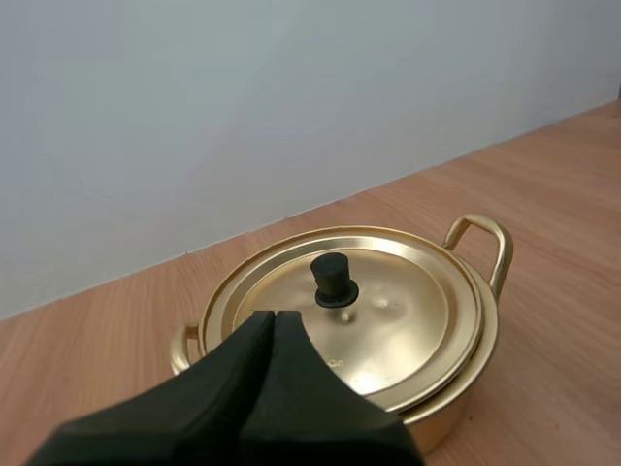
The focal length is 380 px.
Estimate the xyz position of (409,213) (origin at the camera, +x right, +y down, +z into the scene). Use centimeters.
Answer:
(11.1, -2.3, 45.4)

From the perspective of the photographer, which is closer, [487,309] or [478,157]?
[487,309]

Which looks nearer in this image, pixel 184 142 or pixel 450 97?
pixel 184 142

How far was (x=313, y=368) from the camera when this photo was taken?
8.2cm

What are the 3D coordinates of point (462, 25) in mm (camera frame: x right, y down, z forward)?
(189, -270, 489)

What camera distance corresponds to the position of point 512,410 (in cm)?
22.4

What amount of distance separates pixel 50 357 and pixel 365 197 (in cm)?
39.5

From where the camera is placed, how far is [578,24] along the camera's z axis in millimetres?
553

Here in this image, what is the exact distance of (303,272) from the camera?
0.861 feet

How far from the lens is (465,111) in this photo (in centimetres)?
54.4

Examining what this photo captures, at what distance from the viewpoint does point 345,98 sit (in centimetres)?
47.6

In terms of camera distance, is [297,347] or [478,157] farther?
[478,157]

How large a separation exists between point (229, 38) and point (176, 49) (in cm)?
5.7

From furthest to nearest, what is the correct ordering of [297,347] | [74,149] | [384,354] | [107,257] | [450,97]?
[450,97], [107,257], [74,149], [384,354], [297,347]

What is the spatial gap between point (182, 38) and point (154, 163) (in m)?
0.138

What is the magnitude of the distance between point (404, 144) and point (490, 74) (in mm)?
161

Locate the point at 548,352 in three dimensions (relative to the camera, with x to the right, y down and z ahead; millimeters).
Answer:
(156, 82, 253)

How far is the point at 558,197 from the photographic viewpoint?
0.417 m

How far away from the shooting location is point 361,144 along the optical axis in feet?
1.672

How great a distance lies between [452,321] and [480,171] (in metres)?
0.372

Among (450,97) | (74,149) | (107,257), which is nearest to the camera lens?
(74,149)

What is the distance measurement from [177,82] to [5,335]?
0.330 meters

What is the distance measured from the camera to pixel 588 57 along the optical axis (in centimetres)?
58.3
